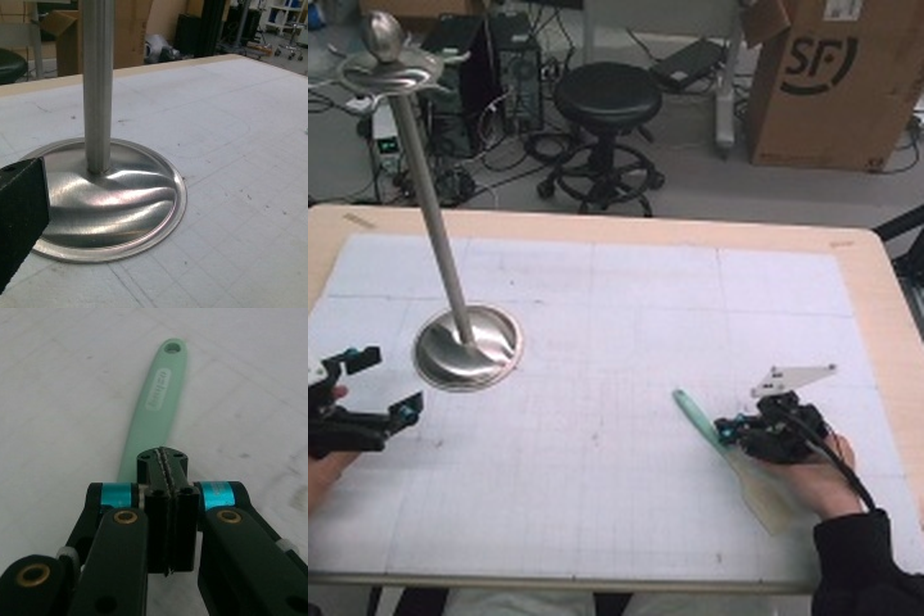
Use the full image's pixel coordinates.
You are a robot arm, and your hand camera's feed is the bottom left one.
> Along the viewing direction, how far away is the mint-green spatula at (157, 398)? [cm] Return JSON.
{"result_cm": 12.5}
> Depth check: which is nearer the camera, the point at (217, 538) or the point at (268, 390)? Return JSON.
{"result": "point at (217, 538)"}
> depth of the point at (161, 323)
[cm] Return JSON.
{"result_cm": 14.9}
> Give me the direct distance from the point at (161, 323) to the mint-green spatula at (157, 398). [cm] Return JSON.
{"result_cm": 5.1}
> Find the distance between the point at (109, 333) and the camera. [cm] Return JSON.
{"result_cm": 15.0}
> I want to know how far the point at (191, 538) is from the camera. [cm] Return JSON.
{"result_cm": 7.8}
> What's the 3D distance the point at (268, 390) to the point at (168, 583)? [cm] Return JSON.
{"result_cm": 9.1}
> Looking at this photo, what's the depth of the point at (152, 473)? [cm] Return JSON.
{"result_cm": 8.6}
